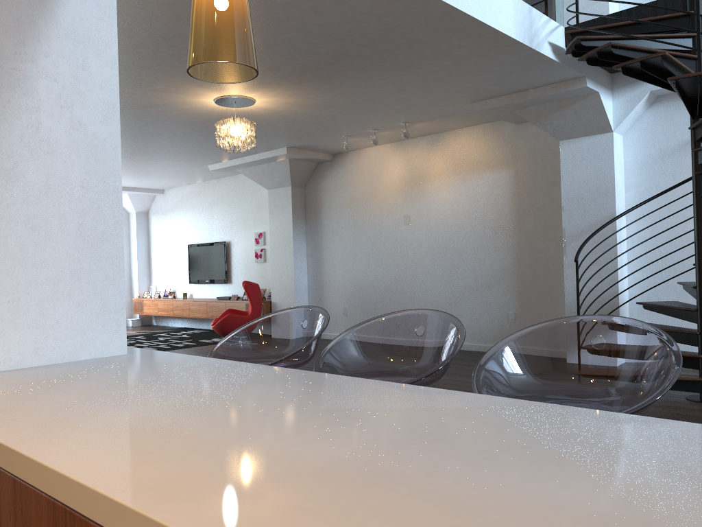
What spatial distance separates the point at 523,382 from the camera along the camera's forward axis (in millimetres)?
1789

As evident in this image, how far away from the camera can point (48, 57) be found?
88.3 inches

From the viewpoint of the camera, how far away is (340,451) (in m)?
1.06

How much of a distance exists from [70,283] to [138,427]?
1211 mm

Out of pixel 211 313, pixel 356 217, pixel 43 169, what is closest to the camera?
pixel 43 169

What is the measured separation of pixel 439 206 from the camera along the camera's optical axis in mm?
8468

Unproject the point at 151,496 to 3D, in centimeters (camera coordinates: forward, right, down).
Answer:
(88, -29, 34)

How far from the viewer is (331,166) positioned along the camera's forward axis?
9.87 metres

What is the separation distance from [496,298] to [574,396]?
629cm

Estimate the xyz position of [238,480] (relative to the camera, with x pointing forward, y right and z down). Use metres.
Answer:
(0.93, -0.17, 0.33)

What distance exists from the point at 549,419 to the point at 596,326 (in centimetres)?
65

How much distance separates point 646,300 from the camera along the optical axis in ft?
21.8

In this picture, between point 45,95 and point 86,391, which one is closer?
point 86,391

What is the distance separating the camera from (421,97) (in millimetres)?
6621

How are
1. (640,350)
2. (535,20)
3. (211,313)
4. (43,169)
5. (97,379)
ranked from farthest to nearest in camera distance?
(211,313), (535,20), (43,169), (97,379), (640,350)

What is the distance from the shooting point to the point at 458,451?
1.04 m

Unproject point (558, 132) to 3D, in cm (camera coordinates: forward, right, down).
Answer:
(689, 235, -149)

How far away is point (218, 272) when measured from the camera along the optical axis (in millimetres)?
11907

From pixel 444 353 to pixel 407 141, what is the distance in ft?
23.1

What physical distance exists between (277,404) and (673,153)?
634 cm

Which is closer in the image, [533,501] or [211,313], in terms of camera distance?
[533,501]

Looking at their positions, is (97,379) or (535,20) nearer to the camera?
(97,379)

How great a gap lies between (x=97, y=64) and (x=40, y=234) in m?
0.71
